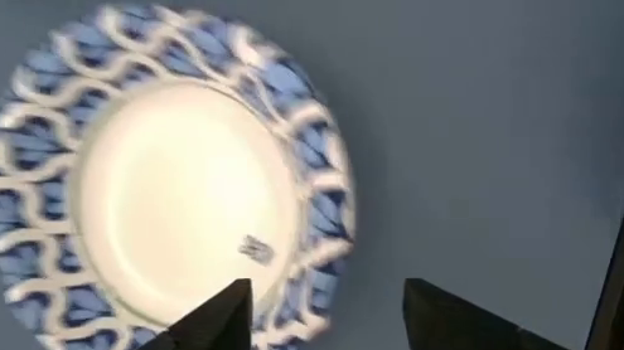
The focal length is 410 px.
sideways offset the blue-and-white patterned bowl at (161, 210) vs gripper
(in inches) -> Left: 2.8 in.
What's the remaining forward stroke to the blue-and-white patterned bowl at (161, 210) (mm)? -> 85 mm.
